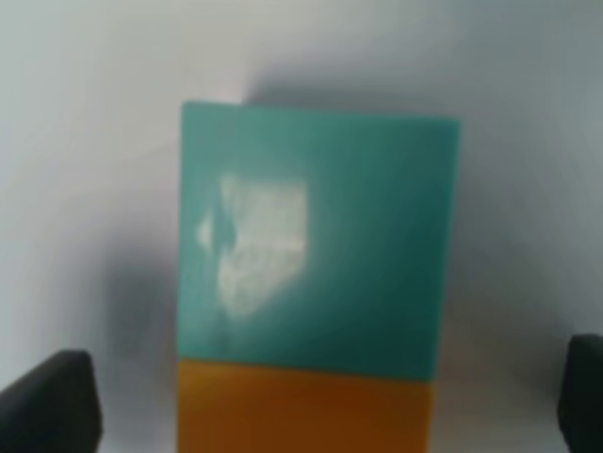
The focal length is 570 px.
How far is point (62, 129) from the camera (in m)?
0.129
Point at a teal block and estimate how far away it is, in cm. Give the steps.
Position in the image: (320, 226)
Endpoints: (181, 233), (445, 250)
Span in pixels = √((445 − 181)² + (250 − 233)²) = 265 px
Actual span ≈ 4.3 cm
Depth = focal length × actual span ÷ span in pixels = 570 × 4.3 ÷ 265 = 9.2 cm
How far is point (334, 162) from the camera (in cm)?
9.2
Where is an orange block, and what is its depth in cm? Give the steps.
Position in the image: (307, 411)
Endpoints: (178, 406), (431, 409)
Span in pixels = √((431 − 178)² + (409 − 406)²) = 253 px
Actual span ≈ 4.3 cm
Depth = focal length × actual span ÷ span in pixels = 570 × 4.3 ÷ 253 = 9.7 cm
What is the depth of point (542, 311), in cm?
12.4
